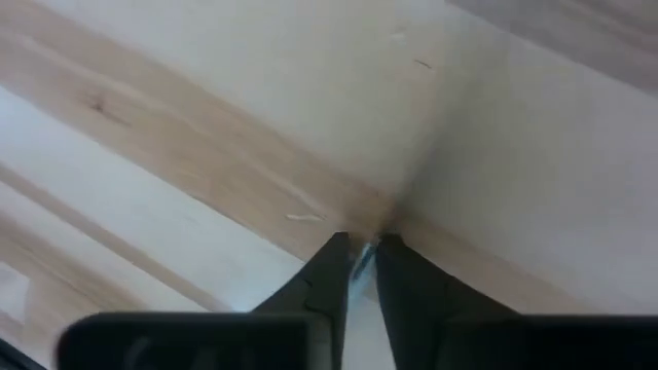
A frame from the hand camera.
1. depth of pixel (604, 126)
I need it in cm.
around 7.7 cm
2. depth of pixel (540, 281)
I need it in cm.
around 8.9 cm
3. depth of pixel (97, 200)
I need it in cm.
around 11.5 cm
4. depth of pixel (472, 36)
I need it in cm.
around 7.8 cm
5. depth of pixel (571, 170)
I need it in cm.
around 8.1 cm
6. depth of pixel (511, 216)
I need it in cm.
around 8.7 cm
